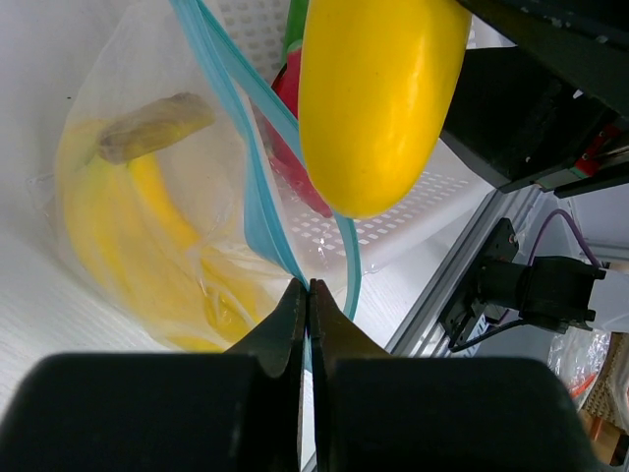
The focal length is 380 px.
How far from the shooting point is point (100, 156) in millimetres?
257

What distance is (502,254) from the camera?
573mm

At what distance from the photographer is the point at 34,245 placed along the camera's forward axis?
0.773ft

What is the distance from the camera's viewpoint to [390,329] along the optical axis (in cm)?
45.1

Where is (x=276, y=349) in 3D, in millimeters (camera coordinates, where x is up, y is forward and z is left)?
(-23, 81, 8)

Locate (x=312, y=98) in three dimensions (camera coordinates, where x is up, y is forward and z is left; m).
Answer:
(0.048, 0.131, 0.001)

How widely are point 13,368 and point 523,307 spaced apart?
50.7 centimetres

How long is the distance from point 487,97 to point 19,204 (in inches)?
10.51

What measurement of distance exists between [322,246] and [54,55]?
21.0cm

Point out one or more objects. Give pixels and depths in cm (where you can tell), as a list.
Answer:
- lemon (378, 98): 11.8 cm
- light-blue zipper (257, 187)
- bag (119, 147): 26.2 cm

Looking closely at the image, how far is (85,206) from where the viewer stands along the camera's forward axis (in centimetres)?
25.5

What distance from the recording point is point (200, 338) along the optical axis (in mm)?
307

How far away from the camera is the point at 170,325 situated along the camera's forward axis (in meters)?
0.295

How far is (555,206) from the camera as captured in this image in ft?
2.271

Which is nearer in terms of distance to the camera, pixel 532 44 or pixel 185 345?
pixel 532 44

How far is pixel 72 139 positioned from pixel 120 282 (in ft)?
0.331

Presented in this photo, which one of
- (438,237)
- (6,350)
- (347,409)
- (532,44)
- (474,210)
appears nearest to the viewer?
(347,409)

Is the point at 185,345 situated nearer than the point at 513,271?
Yes
